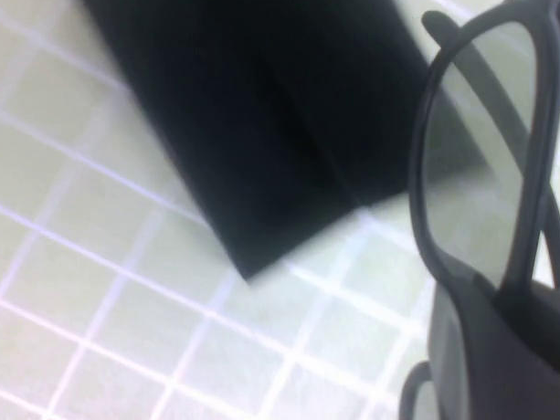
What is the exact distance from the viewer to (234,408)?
282mm

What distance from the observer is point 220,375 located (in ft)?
0.926

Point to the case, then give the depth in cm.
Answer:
(261, 125), 26.8 cm

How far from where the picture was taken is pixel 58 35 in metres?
0.279

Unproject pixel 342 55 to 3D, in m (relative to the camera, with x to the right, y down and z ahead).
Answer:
(0.030, -0.076, 0.273)

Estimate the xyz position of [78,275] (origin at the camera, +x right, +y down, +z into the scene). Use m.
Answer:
(-0.101, 0.033, 0.278)

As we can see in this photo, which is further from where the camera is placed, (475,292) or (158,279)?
(158,279)

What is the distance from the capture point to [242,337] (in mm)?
283

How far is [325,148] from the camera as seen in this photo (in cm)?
27.1

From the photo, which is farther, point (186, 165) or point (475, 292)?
point (186, 165)

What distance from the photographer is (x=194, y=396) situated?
281mm

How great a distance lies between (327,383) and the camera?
0.284 metres

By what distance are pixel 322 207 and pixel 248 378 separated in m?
0.095

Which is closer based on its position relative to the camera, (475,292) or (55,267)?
(475,292)

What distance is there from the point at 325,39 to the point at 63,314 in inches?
7.40

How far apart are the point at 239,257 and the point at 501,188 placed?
0.138 metres

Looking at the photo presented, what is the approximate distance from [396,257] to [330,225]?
4.0cm

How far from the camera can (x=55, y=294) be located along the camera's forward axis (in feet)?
0.910
